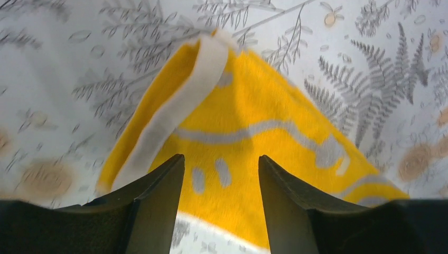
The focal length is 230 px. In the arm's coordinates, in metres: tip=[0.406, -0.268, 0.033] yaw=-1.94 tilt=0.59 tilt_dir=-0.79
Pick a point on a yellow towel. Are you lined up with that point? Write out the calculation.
Yellow towel: pixel (223, 114)
Spot straight below the gripper: (214, 147)
Error right in the picture ≈ 0.006 m
Error up in the picture ≈ 0.026 m
Picture right, in the arm's axes = (cos(yaw), sin(yaw)) = (cos(-1.94), sin(-1.94)) = (-0.361, -0.933)
Picture up, in the arm's axes = (-sin(yaw), cos(yaw)) = (0.933, -0.361)
Move = error right × picture right + error up × picture up = 0.006 × (-0.361, -0.933) + 0.026 × (0.933, -0.361) = (0.022, -0.015) m
New position = tip + move = (0.406, -0.268) + (0.022, -0.015) = (0.428, -0.283) m
Length of the move = √(0.022² + (-0.015)²) = 0.027 m
Lined up (within 0.02 m)? 0.027 ≥ 0.02, so no
